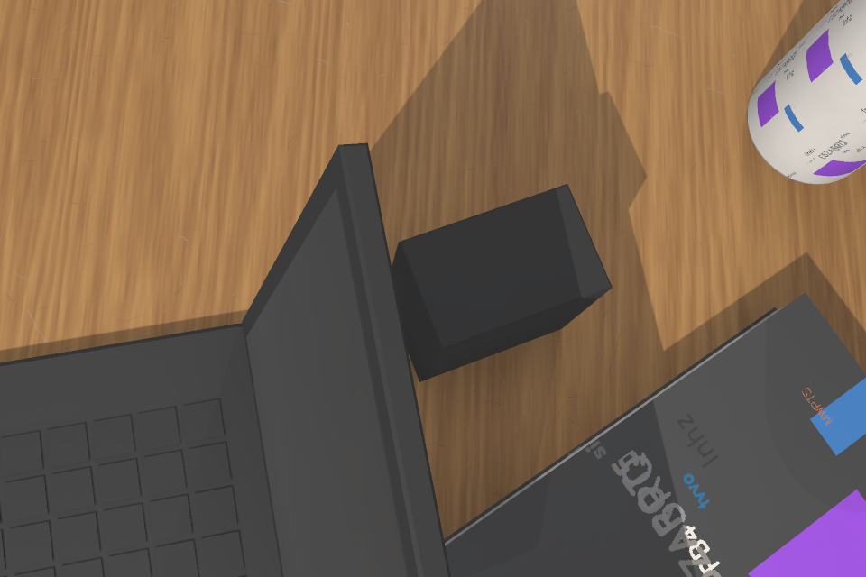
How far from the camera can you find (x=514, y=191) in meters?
0.480

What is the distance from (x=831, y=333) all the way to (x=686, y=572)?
12.9cm

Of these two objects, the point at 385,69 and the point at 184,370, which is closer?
the point at 184,370

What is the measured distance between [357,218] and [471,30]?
27.5cm

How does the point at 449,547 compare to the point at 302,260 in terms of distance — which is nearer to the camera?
the point at 302,260

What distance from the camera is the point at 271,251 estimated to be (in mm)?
459

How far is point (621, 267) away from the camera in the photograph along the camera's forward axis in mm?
477

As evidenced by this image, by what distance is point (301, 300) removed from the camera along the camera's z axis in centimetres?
31.5

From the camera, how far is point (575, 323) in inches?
18.40

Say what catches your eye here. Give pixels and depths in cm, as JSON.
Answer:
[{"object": "box", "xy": [495, 280], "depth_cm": 37.8}]

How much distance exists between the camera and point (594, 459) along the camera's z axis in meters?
0.420

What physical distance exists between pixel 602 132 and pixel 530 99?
4.0 cm

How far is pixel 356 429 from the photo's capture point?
268mm

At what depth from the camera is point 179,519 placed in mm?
414

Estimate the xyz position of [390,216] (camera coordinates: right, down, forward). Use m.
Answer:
(-0.021, -0.034, 0.469)

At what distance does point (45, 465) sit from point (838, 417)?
1.137 ft

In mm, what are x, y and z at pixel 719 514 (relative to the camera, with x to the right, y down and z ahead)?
(123, 97, 421)

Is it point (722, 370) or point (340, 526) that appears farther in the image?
point (722, 370)
